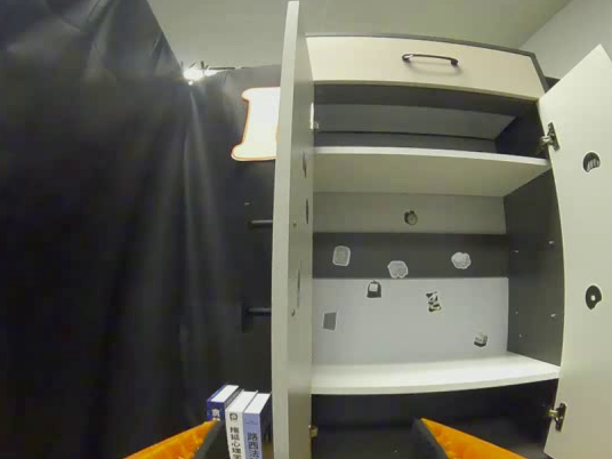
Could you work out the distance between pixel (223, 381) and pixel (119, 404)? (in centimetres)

35

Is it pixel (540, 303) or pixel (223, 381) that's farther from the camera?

pixel (223, 381)

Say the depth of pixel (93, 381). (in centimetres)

58

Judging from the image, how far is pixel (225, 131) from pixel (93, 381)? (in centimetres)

87

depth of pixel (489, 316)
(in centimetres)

79

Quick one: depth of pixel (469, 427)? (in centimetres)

68

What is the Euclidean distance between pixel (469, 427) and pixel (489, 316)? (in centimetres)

31

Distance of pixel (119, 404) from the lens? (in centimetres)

65

